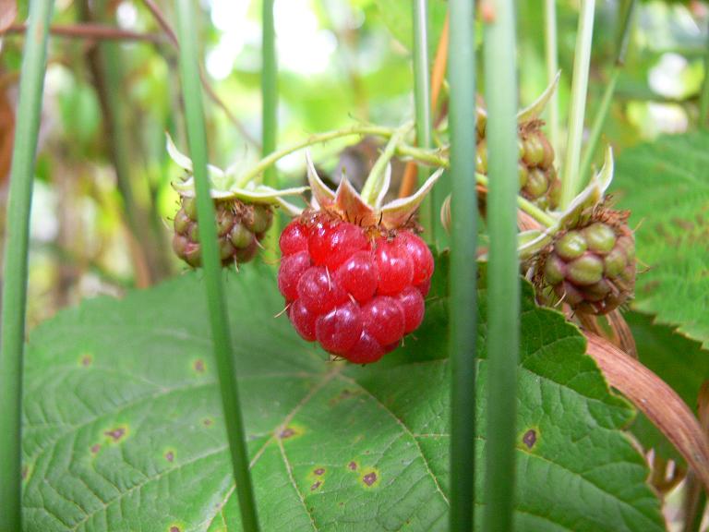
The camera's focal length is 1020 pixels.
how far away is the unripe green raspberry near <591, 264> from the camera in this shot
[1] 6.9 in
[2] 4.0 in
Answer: 2
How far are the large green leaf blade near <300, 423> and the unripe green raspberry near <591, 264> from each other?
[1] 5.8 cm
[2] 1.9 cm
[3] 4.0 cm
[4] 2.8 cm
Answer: 3
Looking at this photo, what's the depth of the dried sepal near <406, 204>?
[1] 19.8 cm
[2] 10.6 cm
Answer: 2
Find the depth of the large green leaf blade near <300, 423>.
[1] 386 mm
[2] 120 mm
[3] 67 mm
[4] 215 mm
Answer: 2
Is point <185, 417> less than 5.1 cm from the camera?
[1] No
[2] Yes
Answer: 1
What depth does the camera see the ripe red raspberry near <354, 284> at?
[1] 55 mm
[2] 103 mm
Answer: 2
